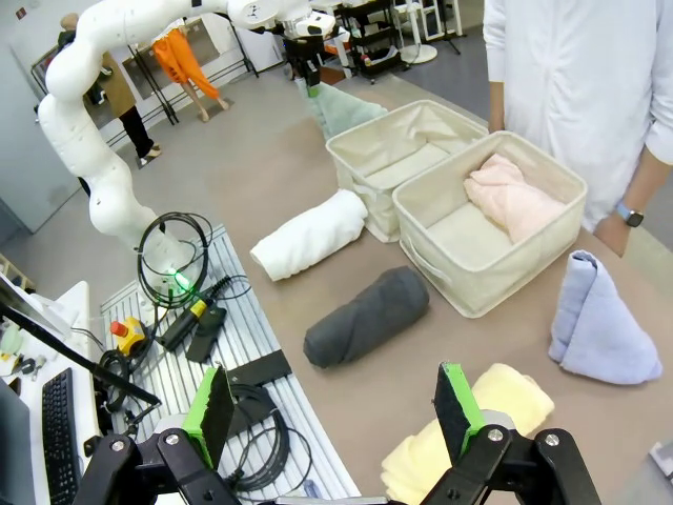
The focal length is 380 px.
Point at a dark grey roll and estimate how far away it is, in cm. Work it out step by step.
Pixel: (395, 300)
Edge pixels: (312, 362), (422, 280)
Apparent size = √((422 − 312)² + (362 − 280)²) = 137 px
Physical size ≈ 21.3 cm
Depth = focal length × physical size ÷ apparent size = 380 × 21.3 ÷ 137 = 59.1 cm
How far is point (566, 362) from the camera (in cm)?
46.9
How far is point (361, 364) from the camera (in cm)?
60.1
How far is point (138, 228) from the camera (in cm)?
83.4
